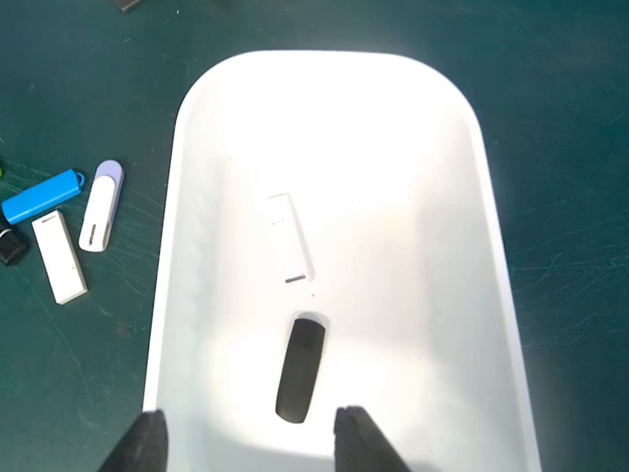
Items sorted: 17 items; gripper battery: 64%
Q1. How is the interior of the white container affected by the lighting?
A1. The interior is brightly lit and appears overexposed, particularly toward the far end.

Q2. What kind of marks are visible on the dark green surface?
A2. Thin, light scratches

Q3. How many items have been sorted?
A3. 17 items

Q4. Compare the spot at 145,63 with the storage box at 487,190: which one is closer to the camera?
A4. The storage box at 487,190

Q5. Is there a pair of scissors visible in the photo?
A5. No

